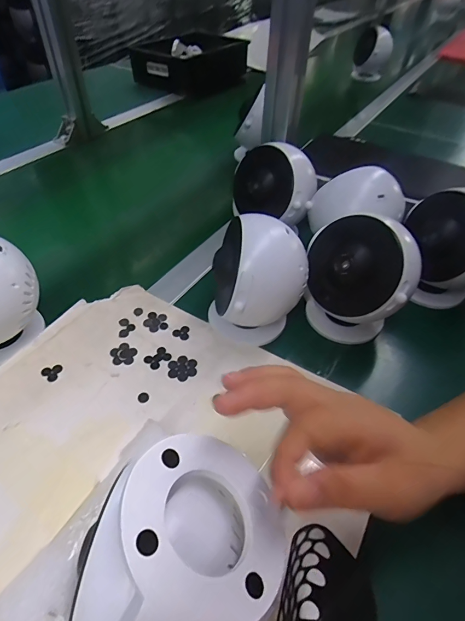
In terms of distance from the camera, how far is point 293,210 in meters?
0.47

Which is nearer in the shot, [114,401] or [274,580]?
[274,580]

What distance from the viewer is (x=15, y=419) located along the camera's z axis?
338mm

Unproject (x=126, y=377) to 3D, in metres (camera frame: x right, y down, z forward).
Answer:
(-0.103, 0.065, 0.371)

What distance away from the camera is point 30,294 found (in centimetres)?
35.8

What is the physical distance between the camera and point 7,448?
321 millimetres

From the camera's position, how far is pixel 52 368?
0.37 m

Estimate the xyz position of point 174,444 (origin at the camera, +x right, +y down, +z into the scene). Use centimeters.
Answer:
(-3.0, 7.0, 19.9)

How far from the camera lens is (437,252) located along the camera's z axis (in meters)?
0.43

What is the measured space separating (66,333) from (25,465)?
13.7 cm

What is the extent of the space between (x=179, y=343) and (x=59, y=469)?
0.16 meters

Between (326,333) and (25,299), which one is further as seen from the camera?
(326,333)

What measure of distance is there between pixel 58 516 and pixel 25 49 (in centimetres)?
136.0

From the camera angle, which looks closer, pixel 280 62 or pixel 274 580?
pixel 274 580

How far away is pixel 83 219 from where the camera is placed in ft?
4.20

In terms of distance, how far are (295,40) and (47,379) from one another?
0.48 m

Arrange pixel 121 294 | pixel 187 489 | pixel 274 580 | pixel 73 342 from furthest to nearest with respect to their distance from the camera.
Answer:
pixel 121 294 → pixel 73 342 → pixel 187 489 → pixel 274 580

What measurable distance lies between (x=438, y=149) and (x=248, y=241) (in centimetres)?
76.4

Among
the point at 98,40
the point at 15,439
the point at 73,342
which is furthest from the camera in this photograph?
the point at 98,40

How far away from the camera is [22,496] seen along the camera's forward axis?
0.976 ft

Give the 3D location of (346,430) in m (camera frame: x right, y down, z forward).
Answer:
(0.059, 0.061, 0.196)

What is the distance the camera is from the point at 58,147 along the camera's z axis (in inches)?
29.54

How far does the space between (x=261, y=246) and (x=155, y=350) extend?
0.15m
